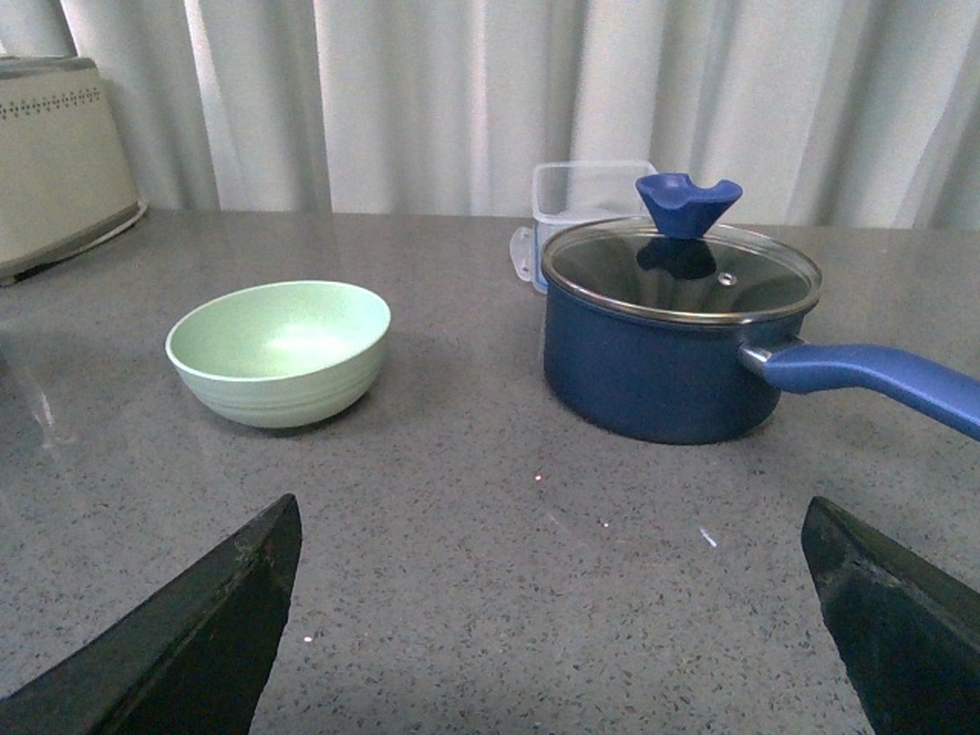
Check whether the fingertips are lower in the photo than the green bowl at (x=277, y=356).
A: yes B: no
A
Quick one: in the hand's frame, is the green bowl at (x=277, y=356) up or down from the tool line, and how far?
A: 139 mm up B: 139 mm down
B
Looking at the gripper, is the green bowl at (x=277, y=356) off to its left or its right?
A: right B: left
B
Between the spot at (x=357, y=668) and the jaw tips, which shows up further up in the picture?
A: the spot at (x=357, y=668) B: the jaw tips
B
